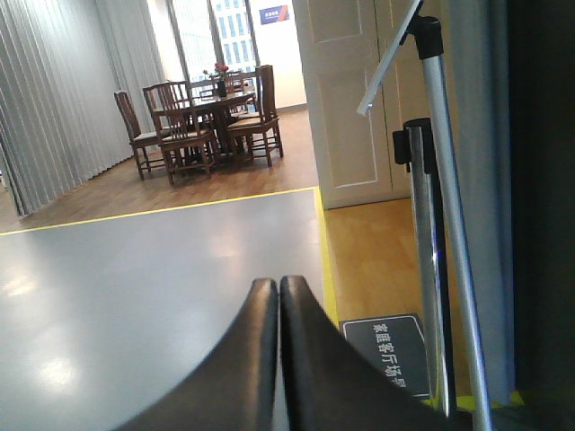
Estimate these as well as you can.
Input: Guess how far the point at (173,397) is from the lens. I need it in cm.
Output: Its depth is about 6.6 cm.
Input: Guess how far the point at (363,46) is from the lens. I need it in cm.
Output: Its depth is about 263.3 cm.
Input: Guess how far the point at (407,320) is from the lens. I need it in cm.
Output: Its depth is about 166.8 cm.
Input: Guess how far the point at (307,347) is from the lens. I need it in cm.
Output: Its depth is about 8.4 cm.
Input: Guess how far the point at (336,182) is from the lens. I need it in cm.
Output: Its depth is about 306.9 cm.
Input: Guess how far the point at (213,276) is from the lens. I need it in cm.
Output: Its depth is about 237.1 cm.
